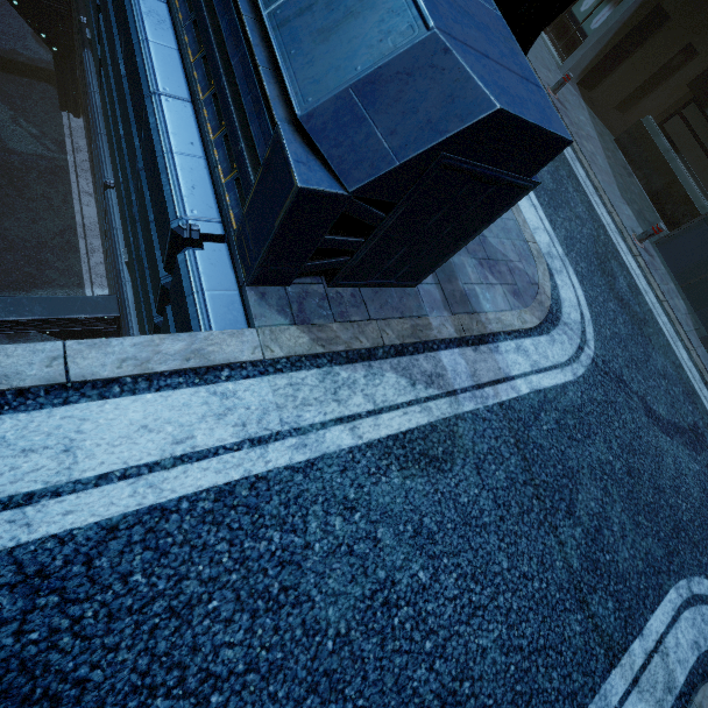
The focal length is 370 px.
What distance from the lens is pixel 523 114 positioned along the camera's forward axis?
231 cm

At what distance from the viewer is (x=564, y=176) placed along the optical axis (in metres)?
8.50

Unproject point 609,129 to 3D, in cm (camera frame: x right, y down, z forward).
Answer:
(869, -761, 1259)

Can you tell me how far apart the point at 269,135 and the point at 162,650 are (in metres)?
3.27

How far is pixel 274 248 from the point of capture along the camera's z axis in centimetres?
279

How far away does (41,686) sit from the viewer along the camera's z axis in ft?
5.85

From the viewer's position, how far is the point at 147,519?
223 centimetres

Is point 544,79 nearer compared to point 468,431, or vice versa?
point 468,431

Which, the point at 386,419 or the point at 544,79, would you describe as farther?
the point at 544,79

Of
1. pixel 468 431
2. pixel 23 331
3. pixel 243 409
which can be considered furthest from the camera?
pixel 23 331

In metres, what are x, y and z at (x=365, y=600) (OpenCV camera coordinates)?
(0.08, 1.78, 2.68)

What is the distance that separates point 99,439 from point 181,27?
4368 mm

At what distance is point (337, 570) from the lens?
267 cm

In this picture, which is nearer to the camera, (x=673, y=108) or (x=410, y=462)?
(x=410, y=462)

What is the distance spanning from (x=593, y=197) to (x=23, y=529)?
11342 mm

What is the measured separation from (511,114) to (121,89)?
209 inches

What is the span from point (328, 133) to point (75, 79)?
19107mm

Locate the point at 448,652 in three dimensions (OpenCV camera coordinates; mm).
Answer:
(731, 2293, 2844)

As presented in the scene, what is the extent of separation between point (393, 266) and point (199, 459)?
2.39 meters

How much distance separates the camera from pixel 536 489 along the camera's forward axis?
4030 mm

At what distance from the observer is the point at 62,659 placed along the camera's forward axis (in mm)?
1850

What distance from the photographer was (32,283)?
13061mm

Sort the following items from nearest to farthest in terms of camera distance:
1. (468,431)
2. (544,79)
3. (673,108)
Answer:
1. (468,431)
2. (544,79)
3. (673,108)
